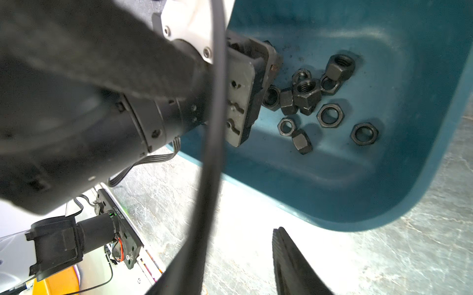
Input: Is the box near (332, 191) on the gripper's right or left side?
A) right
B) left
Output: A
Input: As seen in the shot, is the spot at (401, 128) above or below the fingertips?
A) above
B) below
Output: A
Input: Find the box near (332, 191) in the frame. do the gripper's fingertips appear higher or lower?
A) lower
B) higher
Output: A
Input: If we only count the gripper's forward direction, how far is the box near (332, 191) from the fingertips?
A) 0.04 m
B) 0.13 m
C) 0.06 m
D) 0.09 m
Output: C
